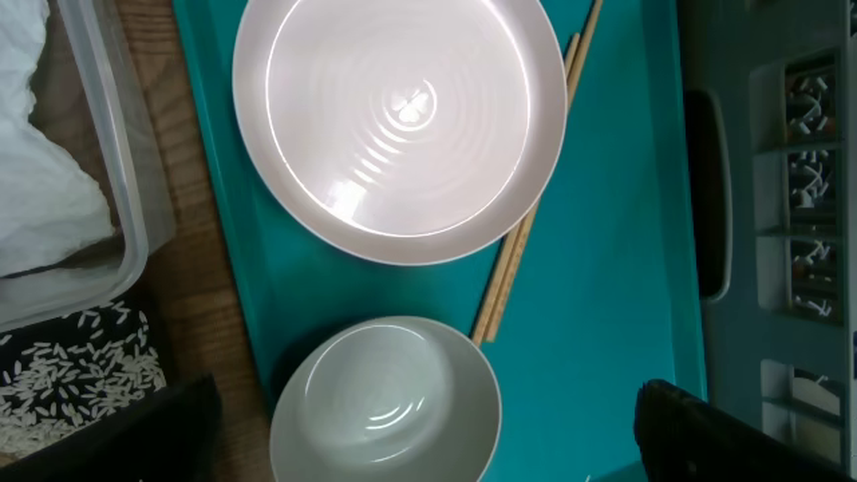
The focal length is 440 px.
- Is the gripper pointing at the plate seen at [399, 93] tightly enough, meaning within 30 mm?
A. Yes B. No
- B.
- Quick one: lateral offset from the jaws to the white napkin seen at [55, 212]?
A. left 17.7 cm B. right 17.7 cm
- A.
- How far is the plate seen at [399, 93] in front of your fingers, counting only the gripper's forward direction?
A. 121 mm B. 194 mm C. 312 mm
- B.
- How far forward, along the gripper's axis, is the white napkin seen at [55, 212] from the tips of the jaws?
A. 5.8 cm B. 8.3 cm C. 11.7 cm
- C.
